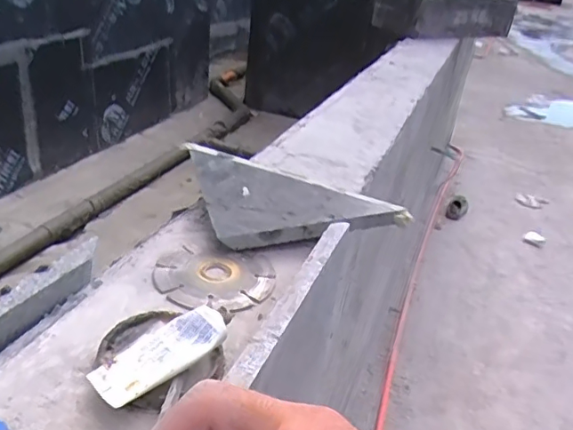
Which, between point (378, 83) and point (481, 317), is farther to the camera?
point (481, 317)

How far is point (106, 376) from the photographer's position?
0.351 metres

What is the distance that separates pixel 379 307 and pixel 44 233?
4.803 feet

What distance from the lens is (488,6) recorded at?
5.534ft

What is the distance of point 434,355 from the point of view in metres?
1.961

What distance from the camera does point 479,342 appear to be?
2.069 metres

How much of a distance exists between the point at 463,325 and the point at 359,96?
1.407m

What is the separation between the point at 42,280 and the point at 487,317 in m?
2.115

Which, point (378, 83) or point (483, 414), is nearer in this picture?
point (378, 83)

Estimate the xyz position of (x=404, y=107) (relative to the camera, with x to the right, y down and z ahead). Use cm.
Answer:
(22.3, -20.5, 100.8)

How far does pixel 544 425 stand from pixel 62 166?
2.416 metres

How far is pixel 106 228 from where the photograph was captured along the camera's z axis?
2394 mm

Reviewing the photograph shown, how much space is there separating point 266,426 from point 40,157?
8.876 ft

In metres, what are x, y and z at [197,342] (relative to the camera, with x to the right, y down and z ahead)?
(-0.062, 0.088, 0.367)

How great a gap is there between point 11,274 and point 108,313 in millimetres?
1996

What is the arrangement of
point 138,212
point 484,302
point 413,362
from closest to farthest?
1. point 413,362
2. point 484,302
3. point 138,212

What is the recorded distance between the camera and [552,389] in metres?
1.905

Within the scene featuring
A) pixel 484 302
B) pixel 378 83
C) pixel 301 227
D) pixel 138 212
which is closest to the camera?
pixel 301 227

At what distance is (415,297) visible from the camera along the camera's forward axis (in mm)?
2319

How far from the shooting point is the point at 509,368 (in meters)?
1.977

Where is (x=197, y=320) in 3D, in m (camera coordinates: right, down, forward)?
(-0.062, 0.074, 0.375)

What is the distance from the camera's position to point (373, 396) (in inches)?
71.68

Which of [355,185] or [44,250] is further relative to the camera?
[44,250]
